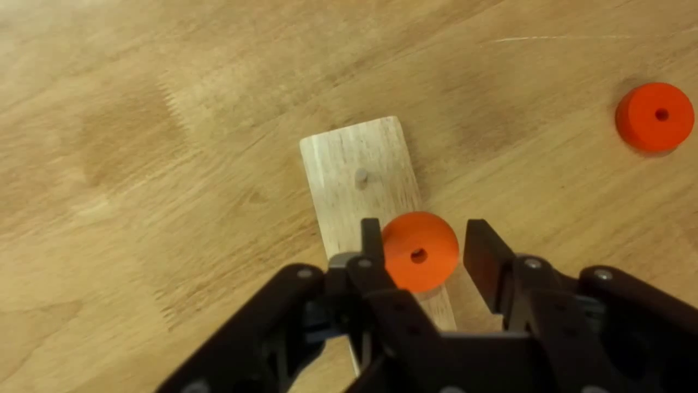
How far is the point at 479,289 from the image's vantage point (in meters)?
0.152

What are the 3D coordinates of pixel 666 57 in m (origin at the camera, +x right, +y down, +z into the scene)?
(0.179, -0.080, 0.227)

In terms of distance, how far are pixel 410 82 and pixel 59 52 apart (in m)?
0.194

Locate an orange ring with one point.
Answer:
[421,267]

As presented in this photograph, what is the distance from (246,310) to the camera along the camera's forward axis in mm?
101

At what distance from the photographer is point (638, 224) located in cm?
21.7

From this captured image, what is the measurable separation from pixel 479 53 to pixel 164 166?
0.185 m

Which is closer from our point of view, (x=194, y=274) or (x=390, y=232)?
(x=390, y=232)

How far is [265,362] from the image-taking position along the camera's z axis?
0.292ft

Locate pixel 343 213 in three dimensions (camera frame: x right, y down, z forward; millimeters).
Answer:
(-3, 8, 203)

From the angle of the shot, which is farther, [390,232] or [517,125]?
[517,125]

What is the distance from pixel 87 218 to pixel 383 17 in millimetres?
195

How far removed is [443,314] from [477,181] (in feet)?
0.241

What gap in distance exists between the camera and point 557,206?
0.218 meters

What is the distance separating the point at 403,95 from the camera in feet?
0.730

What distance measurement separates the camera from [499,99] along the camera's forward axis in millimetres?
223

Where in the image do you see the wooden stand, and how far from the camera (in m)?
[349, 158], 0.207 m

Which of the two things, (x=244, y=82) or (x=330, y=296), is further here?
(x=244, y=82)

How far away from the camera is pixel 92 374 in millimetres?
203
